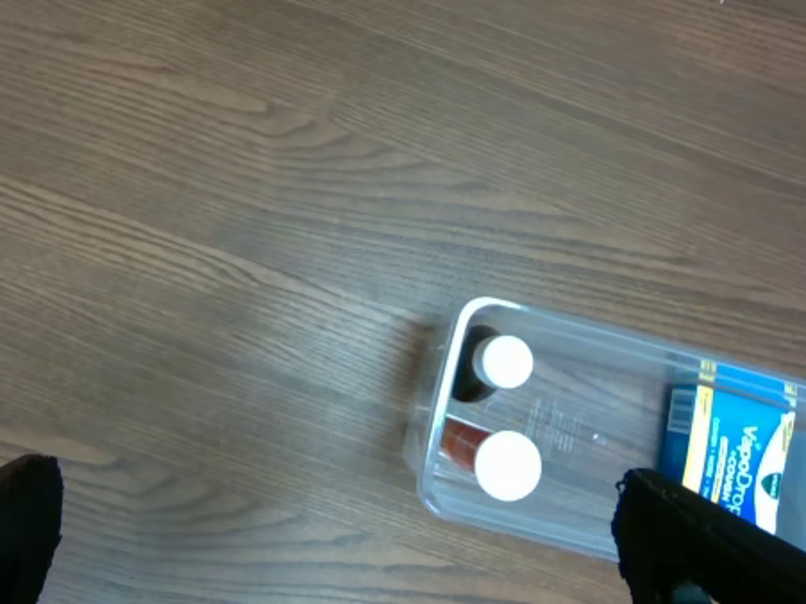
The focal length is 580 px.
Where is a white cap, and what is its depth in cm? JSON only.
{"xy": [506, 463], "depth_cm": 29.2}
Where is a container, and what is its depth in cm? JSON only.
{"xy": [587, 408], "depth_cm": 44.5}
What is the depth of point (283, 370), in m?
0.42
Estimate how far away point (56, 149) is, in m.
0.43
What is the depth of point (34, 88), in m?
0.43
